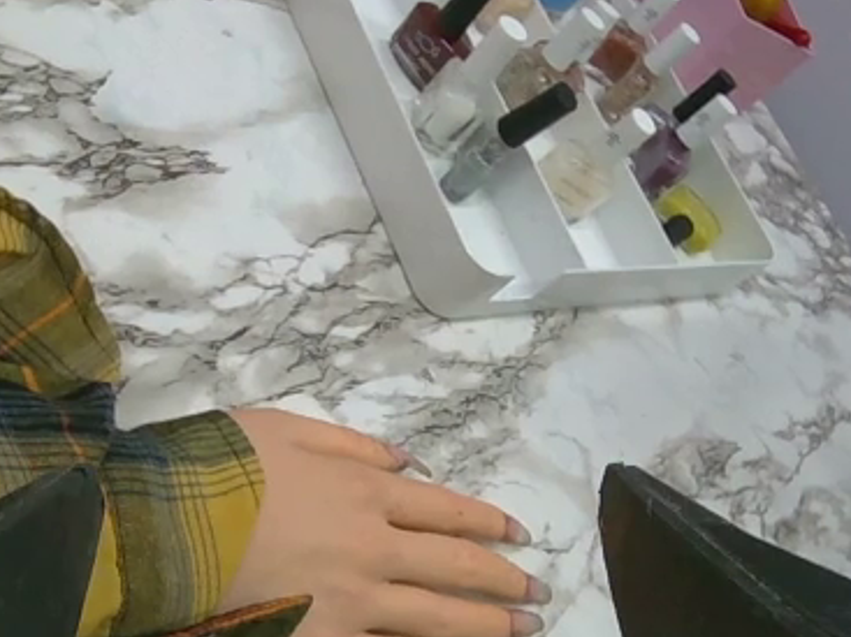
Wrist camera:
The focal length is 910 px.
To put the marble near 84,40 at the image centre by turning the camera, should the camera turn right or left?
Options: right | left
left
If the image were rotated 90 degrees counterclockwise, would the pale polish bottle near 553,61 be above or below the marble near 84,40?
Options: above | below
above
